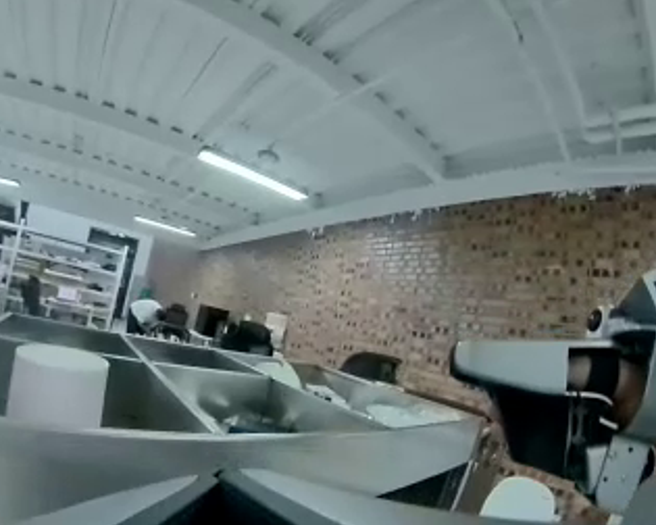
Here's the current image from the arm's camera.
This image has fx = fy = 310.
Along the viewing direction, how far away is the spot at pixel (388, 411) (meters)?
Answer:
approximately 0.51 m
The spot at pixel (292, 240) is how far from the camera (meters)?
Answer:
approximately 3.68 m
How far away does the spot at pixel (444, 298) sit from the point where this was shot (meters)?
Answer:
approximately 2.45 m
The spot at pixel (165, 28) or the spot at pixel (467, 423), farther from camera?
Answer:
the spot at pixel (165, 28)
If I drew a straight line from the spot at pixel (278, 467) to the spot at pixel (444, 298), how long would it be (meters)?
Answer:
approximately 2.44 m
